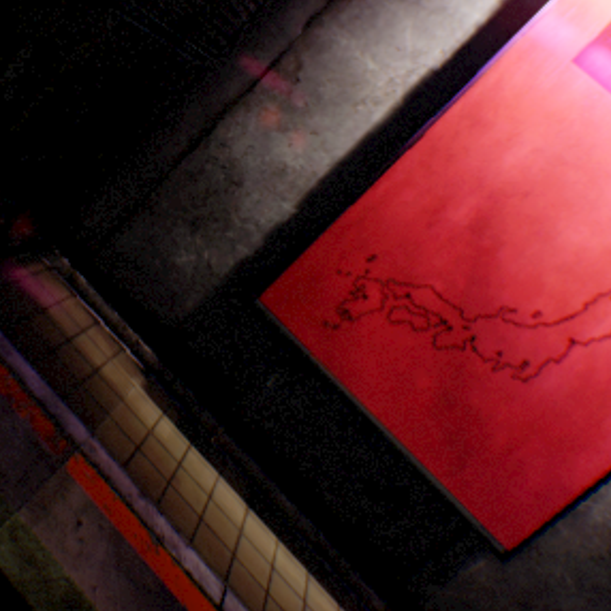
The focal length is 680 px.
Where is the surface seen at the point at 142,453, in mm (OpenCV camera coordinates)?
(-1291, 1129, 5489)

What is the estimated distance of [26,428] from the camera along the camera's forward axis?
179 inches

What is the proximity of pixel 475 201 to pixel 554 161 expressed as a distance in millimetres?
621

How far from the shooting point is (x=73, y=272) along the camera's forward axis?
21.1ft

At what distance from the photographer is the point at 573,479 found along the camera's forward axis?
19.4ft

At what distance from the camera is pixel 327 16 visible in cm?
592

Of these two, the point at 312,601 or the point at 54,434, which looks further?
the point at 312,601

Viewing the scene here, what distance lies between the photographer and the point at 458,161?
5475 millimetres

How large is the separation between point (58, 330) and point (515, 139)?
13.0ft

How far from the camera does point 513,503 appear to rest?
600cm

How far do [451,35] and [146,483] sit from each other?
174 inches

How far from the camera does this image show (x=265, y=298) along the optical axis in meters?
5.80

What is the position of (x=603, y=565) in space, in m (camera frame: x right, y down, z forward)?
(2.31, 2.00, 6.75)

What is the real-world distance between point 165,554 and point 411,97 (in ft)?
13.4

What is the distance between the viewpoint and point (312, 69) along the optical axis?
6.04 m

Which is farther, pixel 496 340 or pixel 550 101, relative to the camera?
pixel 496 340

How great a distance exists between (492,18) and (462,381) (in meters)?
2.99

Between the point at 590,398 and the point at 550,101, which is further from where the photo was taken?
the point at 590,398

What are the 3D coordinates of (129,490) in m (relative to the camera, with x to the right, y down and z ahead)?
(-1.27, 1.28, 5.03)

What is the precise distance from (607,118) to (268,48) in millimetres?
2731

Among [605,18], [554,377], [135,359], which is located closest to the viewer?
[605,18]

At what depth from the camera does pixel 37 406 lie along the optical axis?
4.79 metres

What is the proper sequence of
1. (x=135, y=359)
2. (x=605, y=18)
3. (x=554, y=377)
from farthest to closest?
(x=135, y=359)
(x=554, y=377)
(x=605, y=18)
